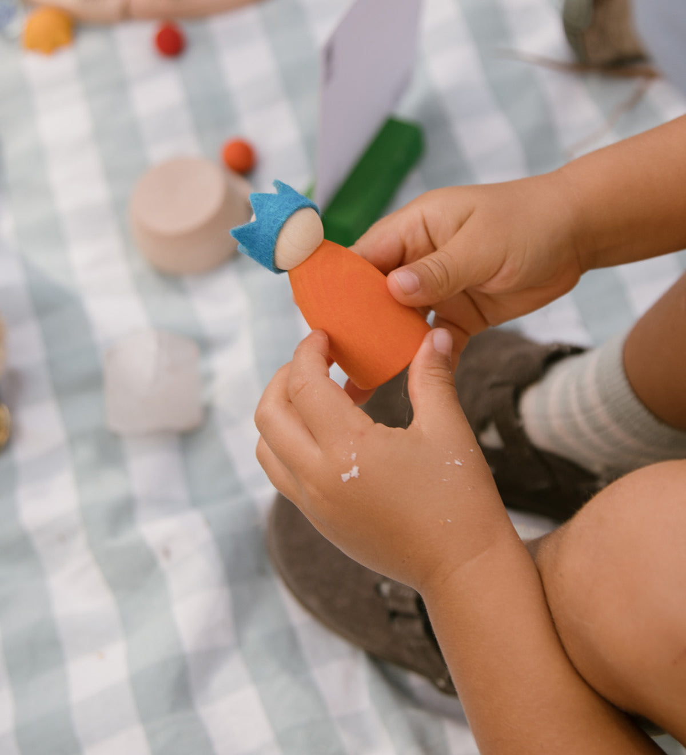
Q1. Which sits in front relative to the camera, the yellow felt ball near x=47, y=30 or the blue felt crown?
(1) the blue felt crown (2) the yellow felt ball
A1. 1

Q2. So how far away from us is the green wooden block in this picture?
(1) 7.2 cm (2) 43.5 cm (3) 23.9 cm (4) 13.1 cm
A2. 2

Q3. I need the actual distance from the green wooden block near x=373, y=181 to the yellow felt ball near x=47, y=30, not the on-screen one.
(1) 18.0 cm (2) 56.7 cm (3) 31.9 cm
A3. 1

Q4. If I'm looking through this camera, how far away is the spot at x=556, y=442?
(1) 69.1 cm (2) 36.6 cm
A4. 2

Q5. What's the distance from my viewpoint to the spot at x=650, y=84?
(1) 28.4 cm (2) 46.1 cm
A5. 2

Q6. How far into the scene is the spot at x=522, y=426, counting from the camera?
(1) 61.5 cm (2) 21.8 cm (3) 36.6 cm (4) 103.5 cm
A6. 3

